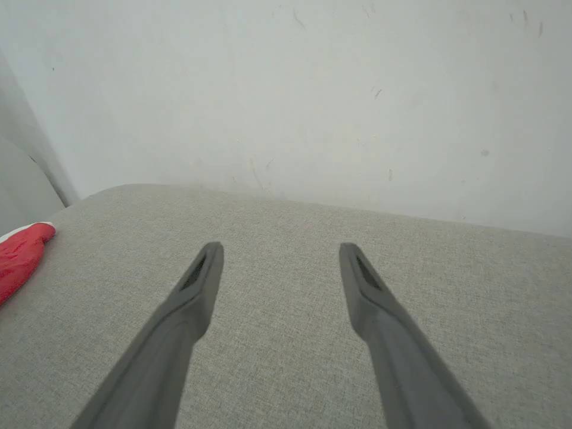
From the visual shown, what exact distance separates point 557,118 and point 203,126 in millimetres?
565

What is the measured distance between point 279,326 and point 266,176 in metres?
0.408

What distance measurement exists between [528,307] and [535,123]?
27.2cm

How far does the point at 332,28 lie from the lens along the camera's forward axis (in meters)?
0.403

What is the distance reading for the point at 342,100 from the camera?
452 millimetres

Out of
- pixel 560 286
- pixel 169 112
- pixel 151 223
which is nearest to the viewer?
pixel 560 286

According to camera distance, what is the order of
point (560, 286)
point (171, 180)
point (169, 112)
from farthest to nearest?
point (171, 180), point (169, 112), point (560, 286)

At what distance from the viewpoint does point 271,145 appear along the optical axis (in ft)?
1.805

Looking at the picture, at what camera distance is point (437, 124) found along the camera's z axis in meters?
0.416

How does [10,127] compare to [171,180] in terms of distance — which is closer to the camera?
[171,180]

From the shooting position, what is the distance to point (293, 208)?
0.405 m

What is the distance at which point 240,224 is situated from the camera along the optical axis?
1.201 feet

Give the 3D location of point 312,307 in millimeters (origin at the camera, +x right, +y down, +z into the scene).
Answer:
(21, 76, 238)

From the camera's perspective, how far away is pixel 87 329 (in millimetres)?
240

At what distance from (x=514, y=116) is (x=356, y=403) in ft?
1.326

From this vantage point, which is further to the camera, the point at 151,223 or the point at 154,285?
the point at 151,223

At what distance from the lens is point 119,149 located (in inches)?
29.42

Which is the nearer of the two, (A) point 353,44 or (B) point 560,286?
(B) point 560,286

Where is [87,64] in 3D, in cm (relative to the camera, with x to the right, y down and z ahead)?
(-44.2, -33.4, 62.9)

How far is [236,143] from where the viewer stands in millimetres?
580

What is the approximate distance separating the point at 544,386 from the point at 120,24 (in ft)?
2.511

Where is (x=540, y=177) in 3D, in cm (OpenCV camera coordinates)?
(35.3, -5.2, 39.7)

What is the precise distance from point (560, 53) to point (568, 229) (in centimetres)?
25.0
